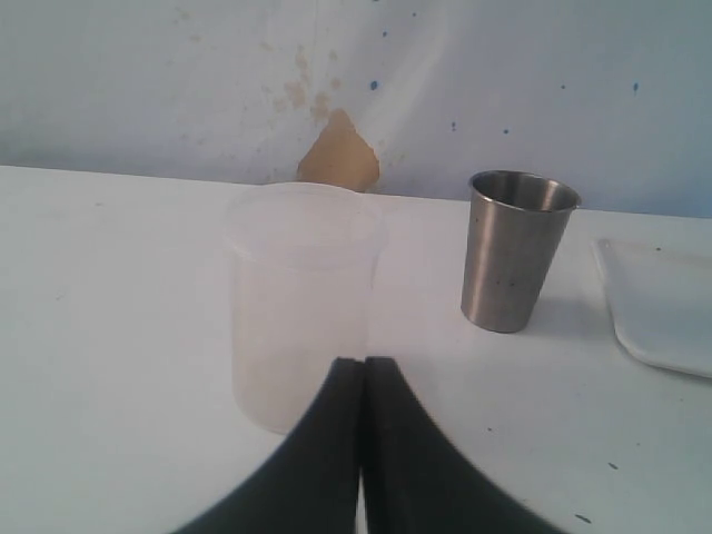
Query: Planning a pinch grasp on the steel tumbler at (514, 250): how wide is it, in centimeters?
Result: Around 6.8 centimeters.
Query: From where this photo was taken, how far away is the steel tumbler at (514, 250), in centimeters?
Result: Around 42.5 centimeters.
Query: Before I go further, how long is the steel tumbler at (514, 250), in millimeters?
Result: Around 139 millimeters.
